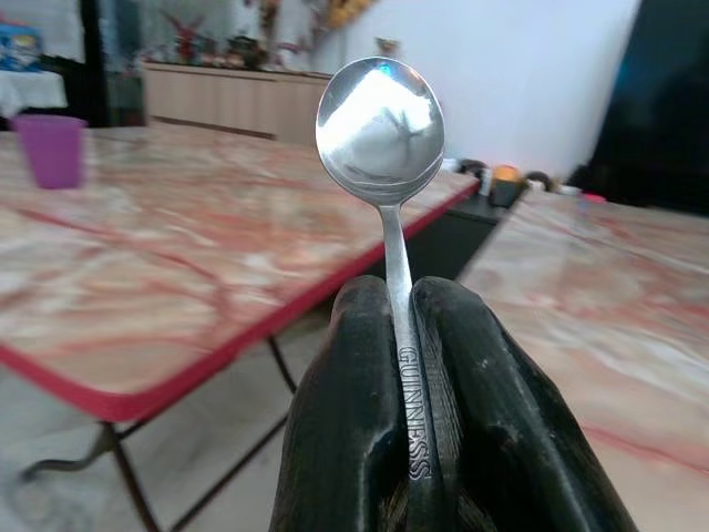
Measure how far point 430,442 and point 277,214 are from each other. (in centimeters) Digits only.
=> 49.0
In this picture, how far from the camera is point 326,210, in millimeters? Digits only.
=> 587
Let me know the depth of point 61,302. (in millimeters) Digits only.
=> 300
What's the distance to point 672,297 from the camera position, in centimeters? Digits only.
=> 43.6
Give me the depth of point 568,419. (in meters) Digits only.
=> 0.061
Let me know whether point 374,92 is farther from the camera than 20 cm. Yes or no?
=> no
